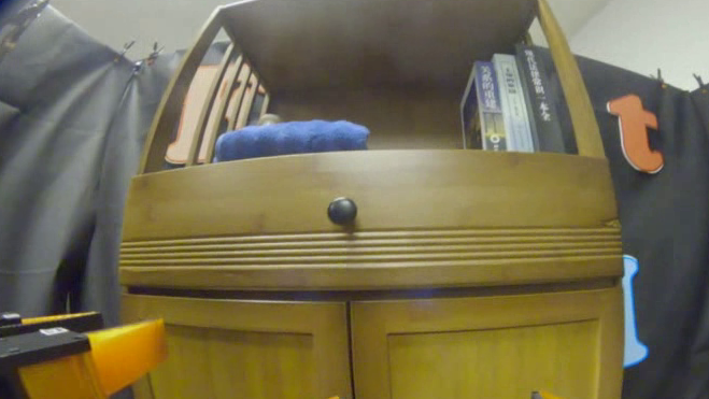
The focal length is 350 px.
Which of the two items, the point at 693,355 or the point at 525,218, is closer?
the point at 525,218

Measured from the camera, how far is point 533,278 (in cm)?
25.7

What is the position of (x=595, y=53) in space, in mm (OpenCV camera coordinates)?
(1240, -1026, 1422)

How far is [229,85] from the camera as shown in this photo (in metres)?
0.581

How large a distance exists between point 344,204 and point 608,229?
0.253 m

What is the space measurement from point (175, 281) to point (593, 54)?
2.131 meters

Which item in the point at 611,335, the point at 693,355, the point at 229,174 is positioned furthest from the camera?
the point at 693,355

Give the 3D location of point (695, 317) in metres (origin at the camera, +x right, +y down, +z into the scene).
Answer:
(0.858, 0.304, 0.496)

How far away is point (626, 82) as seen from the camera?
0.786 m

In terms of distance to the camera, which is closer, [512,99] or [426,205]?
[426,205]

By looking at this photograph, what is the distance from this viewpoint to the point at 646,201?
0.638m

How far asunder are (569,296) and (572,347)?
0.056m

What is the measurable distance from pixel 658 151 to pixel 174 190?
110.1 centimetres

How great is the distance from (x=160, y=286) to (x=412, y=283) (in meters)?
0.251

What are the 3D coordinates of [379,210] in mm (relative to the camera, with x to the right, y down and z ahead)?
(22, 11, 306)

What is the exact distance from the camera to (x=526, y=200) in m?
0.291

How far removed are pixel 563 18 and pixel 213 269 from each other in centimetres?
255.7

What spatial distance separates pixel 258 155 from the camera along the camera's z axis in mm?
362

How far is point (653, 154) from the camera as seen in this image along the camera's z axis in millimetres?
680

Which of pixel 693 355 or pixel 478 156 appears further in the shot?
pixel 693 355

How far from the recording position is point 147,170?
383 millimetres

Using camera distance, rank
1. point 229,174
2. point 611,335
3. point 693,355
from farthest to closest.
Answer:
point 693,355 > point 229,174 > point 611,335

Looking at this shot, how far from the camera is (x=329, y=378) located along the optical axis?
0.260 metres
